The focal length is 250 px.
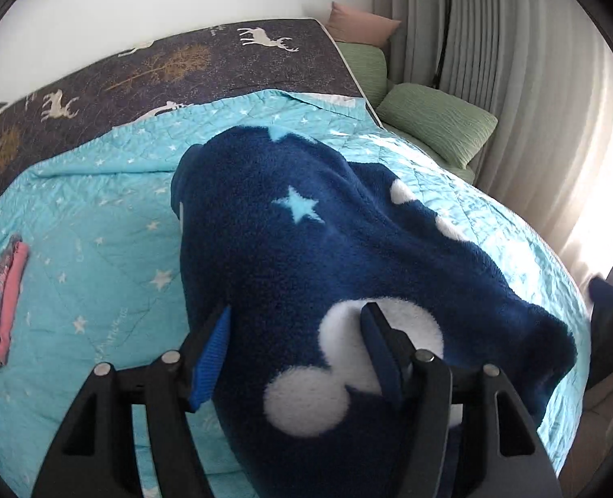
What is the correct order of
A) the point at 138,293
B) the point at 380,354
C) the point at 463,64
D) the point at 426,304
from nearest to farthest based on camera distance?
1. the point at 380,354
2. the point at 426,304
3. the point at 138,293
4. the point at 463,64

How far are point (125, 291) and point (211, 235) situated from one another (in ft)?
0.587

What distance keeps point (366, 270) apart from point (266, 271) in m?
0.050

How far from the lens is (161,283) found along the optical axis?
229 mm

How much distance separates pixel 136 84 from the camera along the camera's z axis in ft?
1.957

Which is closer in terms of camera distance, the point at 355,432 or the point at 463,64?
the point at 355,432

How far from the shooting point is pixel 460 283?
0.391 ft

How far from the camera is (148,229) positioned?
0.947 ft

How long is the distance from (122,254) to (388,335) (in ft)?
1.032

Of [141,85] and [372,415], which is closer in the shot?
[372,415]

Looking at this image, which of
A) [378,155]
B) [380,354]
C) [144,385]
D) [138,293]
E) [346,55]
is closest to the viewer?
[144,385]

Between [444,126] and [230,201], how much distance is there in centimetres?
92.7

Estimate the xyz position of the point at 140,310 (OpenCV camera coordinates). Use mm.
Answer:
(-166, 63, 203)

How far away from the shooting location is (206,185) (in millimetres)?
149

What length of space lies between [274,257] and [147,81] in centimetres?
97.1

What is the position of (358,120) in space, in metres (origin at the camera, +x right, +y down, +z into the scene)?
(0.191, -0.466, 0.806)

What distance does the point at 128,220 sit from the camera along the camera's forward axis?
30.4cm

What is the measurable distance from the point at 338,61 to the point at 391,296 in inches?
43.57

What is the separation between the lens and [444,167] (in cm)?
72.0

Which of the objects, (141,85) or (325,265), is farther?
(141,85)

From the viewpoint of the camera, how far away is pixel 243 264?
0.375 ft

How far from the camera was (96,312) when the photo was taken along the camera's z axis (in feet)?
0.626

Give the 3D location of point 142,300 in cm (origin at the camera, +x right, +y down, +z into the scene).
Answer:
(-16.8, 5.4, 21.2)
